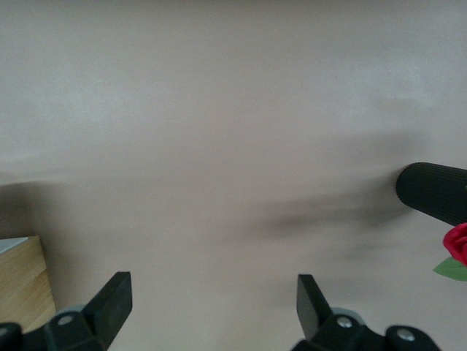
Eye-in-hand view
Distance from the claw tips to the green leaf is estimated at 41.9 cm.
